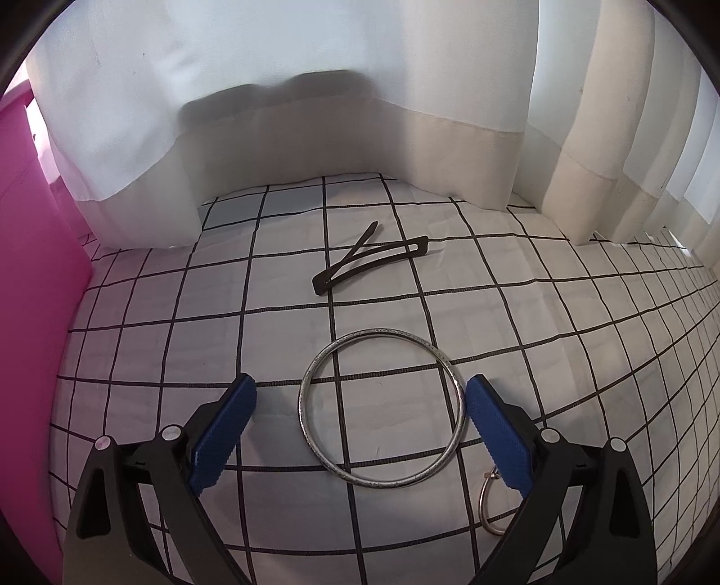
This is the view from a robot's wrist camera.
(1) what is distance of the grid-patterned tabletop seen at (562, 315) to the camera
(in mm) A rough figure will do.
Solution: Relative to the camera, the grid-patterned tabletop seen at (562, 315) sits at a depth of 134 millimetres.
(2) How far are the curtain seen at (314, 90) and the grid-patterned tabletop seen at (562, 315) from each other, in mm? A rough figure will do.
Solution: Measured in 3D, the distance from the curtain seen at (314, 90) to the grid-patterned tabletop seen at (562, 315) is 219 millimetres.
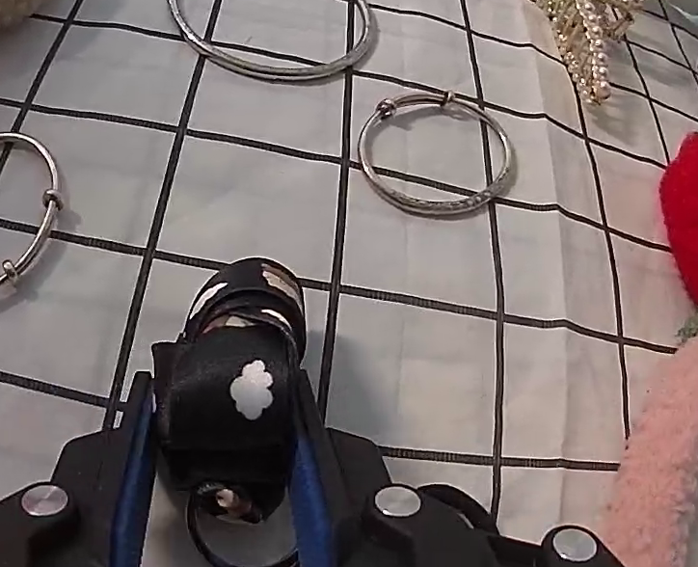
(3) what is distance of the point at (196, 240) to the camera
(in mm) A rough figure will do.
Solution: Relative to the camera, the point at (196, 240) sits at a depth of 144 millimetres.
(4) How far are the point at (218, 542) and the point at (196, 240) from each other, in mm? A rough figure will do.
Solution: Measured in 3D, the distance from the point at (218, 542) to the point at (196, 240) is 73 millimetres.
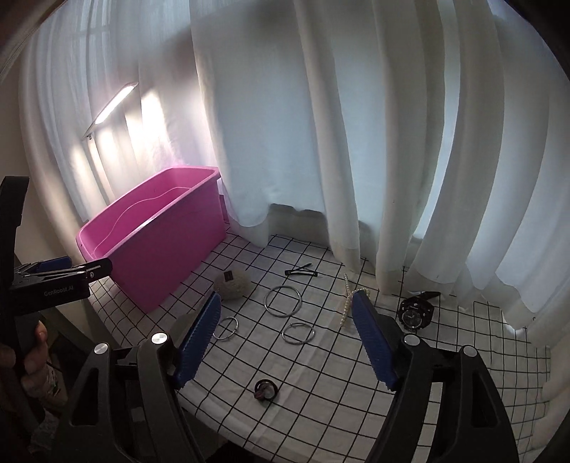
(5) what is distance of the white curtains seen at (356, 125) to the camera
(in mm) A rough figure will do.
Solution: Relative to the camera, the white curtains seen at (356, 125) sit at a depth of 329 millimetres.
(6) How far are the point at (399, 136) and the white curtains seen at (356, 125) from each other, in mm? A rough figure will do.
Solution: Measured in 3D, the distance from the point at (399, 136) to the white curtains seen at (356, 125) is 127 millimetres.
